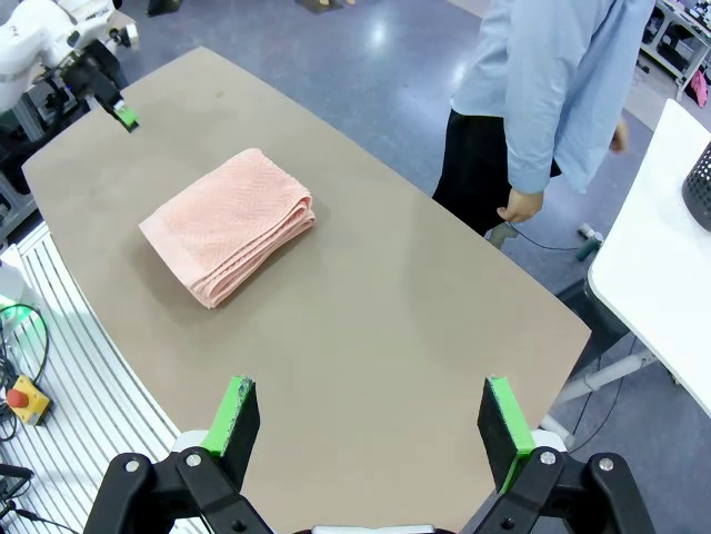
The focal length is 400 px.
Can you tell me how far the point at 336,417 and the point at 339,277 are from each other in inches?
8.84

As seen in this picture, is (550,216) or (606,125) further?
(550,216)

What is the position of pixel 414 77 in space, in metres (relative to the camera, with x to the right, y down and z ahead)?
(0.358, -1.220, 2.280)

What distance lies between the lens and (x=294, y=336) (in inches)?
23.82

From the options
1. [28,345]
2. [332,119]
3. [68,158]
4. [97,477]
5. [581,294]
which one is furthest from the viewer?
[332,119]

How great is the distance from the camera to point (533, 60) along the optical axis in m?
0.53

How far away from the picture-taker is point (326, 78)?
7.241 ft

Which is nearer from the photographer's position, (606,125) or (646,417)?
(606,125)

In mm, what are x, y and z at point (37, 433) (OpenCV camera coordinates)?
(-673, 335, 604)

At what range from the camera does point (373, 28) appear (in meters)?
2.54

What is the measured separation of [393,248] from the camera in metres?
0.69

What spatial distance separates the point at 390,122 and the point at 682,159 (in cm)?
148.3

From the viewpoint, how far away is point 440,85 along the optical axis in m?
2.27

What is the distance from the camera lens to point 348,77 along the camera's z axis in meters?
2.22

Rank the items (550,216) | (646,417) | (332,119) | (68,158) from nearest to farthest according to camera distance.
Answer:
(68,158)
(646,417)
(550,216)
(332,119)

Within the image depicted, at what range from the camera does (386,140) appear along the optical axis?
199.7 centimetres

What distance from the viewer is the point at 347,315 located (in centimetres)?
62.6

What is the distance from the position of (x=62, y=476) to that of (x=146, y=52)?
2.77m

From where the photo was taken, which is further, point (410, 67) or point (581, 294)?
point (410, 67)

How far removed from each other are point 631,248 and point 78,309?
4.048ft

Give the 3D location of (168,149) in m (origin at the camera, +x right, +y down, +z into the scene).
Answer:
(-0.401, -0.264, 0.763)

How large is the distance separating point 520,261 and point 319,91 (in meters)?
1.44

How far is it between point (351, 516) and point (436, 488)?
4.97 inches
